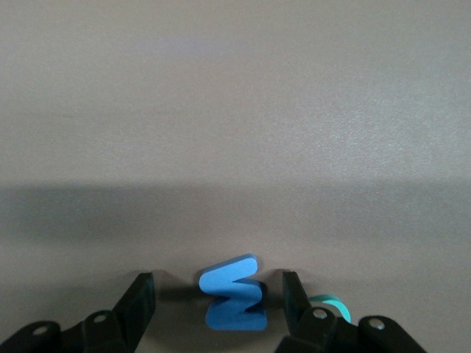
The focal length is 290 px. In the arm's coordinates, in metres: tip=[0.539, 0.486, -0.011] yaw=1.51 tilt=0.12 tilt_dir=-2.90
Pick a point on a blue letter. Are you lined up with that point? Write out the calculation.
Blue letter: pixel (234, 301)
Spot straight below the gripper: (218, 281)
Error right in the image ≈ 0.009 m
Error up in the image ≈ -0.006 m
Image right, in the arm's axes = (cos(yaw), sin(yaw)) = (cos(1.51), sin(1.51)) = (0.061, 0.998)
Image up, in the arm's axes = (-sin(yaw), cos(yaw)) = (-0.998, 0.061)
Move = error right * image right + error up * image up = 0.009 * (0.061, 0.998) + (-0.006) * (-0.998, 0.061) = (0.007, 0.009) m
New position = tip + move = (0.539, 0.486) + (0.007, 0.009) = (0.546, 0.495) m
Length of the move = sqrt(0.007^2 + 0.009^2) = 0.011 m
Lined up (within 0.02 m)? 0.011 < 0.02, so yes
